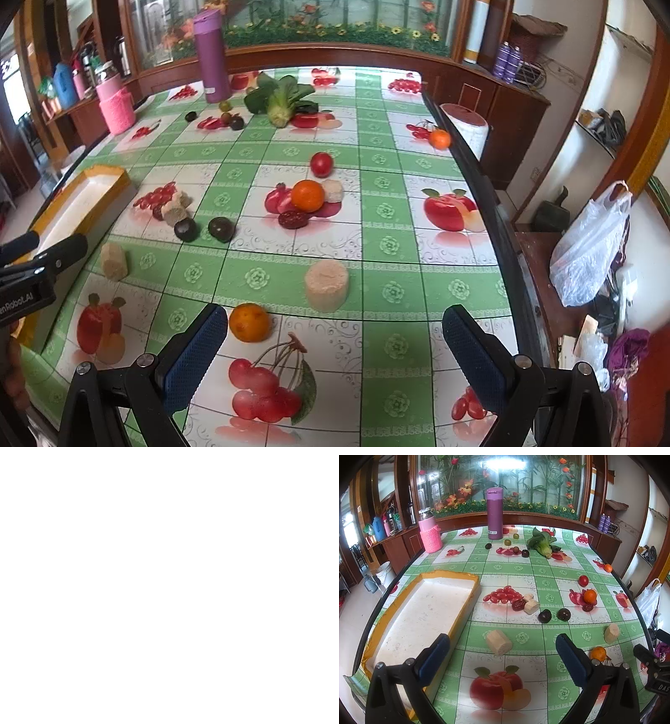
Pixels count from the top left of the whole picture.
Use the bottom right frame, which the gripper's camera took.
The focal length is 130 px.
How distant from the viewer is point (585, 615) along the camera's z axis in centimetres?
24.0

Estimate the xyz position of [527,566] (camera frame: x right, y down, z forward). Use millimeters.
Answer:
(71, -89, 353)

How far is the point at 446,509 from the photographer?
976 mm

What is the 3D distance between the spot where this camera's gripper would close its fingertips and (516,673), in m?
0.093

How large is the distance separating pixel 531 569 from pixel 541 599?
0.352 feet

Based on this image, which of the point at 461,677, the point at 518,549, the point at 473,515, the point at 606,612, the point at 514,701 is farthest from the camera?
the point at 473,515

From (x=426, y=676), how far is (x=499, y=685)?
0.432ft

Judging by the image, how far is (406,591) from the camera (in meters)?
0.248

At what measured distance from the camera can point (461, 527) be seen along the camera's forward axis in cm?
110.7

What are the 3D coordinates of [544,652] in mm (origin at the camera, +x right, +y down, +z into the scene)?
(70, 93, 191)

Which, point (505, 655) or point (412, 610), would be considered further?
point (412, 610)

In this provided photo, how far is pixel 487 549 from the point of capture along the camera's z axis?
0.425 metres

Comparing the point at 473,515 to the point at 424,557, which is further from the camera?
the point at 473,515

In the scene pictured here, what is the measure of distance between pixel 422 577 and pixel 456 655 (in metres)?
0.234

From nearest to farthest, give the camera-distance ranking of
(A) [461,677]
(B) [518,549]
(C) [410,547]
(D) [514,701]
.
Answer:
(D) [514,701] → (A) [461,677] → (B) [518,549] → (C) [410,547]

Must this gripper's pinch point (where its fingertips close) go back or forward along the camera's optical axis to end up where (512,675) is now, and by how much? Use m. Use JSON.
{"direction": "forward", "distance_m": 0.036}

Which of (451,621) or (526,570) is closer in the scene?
(451,621)

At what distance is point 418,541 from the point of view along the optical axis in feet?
3.667

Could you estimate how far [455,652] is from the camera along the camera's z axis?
0.189 meters

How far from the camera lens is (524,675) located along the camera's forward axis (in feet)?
0.546

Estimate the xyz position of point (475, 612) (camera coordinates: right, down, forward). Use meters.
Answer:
(-0.054, 0.030, 0.246)

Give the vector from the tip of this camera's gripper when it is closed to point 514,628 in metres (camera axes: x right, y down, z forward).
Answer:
(0.021, 0.021, 0.094)

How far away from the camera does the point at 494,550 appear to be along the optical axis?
417 millimetres

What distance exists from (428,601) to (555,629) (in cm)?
28.4

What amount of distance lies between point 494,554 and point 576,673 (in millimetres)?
393

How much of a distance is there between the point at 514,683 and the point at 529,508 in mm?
1349

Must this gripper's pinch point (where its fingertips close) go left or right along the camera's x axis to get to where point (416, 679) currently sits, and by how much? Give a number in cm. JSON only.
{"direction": "left", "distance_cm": 5.0}
